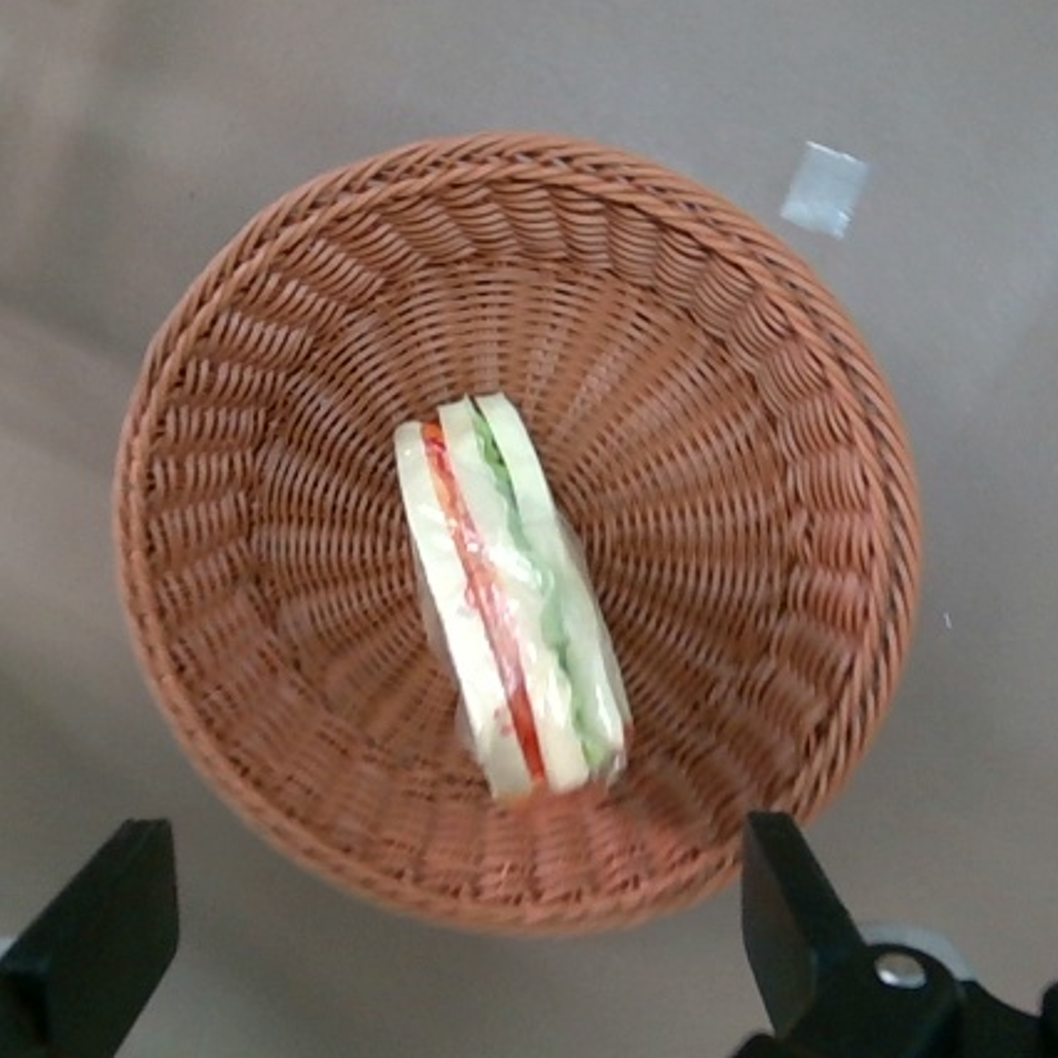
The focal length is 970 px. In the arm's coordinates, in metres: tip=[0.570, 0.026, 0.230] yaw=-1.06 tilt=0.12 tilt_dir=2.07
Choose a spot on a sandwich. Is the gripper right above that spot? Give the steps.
Sandwich: at (510, 602)
Where the gripper would land: (544, 555)
Gap right in the picture ≈ -0.009 m
Gap up in the picture ≈ -0.012 m
Picture right, in the arm's axes = (cos(yaw), sin(yaw)) = (cos(-1.06), sin(-1.06)) = (0.489, -0.872)
Picture up, in the arm's axes = (-sin(yaw), cos(yaw)) = (0.872, 0.489)
Move = gap right × picture right + gap up × picture up = -0.009 × (0.489, -0.872) + (-0.012) × (0.872, 0.489) = (-0.015, 0.002) m
Target = tip + move = (0.570, 0.026) + (-0.015, 0.002) = (0.555, 0.028) m
Length of the move = √((-0.015)² + 0.002²) = 0.015 m
Lined up (within 0.02 m)? 0.015 < 0.02, so yes
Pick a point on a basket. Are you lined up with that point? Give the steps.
Basket: at (281, 435)
Where the gripper would land: (544, 555)
Gap right in the picture ≈ -0.114 m
Gap up in the picture ≈ 0.031 m
Picture right, in the arm's axes = (cos(yaw), sin(yaw)) = (cos(-1.06), sin(-1.06)) = (0.489, -0.872)
Picture up, in the arm's axes = (-sin(yaw), cos(yaw)) = (0.872, 0.489)
Move = gap right × picture right + gap up × picture up = -0.114 × (0.489, -0.872) + 0.031 × (0.872, 0.489) = (-0.029, 0.115) m
Target = tip + move = (0.570, 0.026) + (-0.029, 0.115) = (0.541, 0.141) m
Length of the move = √((-0.029)² + 0.115²) = 0.119 m
Lined up (within 0.02 m)? 0.119 ≥ 0.02, so no
